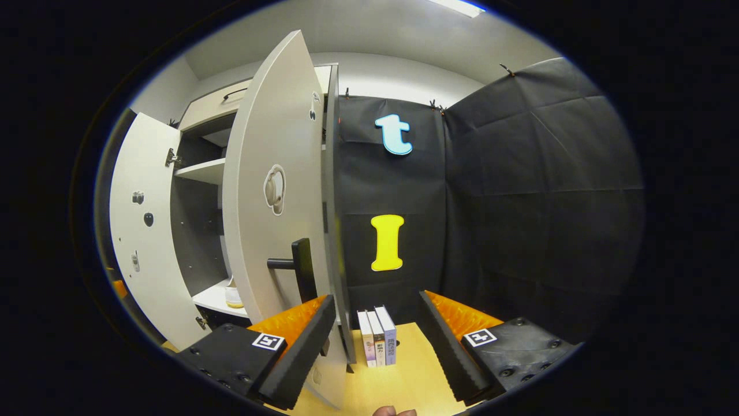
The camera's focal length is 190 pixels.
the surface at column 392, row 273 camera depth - 92.2 cm
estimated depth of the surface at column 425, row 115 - 97.3 cm
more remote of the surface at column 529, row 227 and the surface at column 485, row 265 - the surface at column 485, row 265
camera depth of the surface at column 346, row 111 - 87.4 cm
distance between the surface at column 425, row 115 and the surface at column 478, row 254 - 95.9 cm
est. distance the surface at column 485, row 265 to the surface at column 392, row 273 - 47.8 cm
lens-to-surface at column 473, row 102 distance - 69.0 cm
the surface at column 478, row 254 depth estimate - 76.7 cm
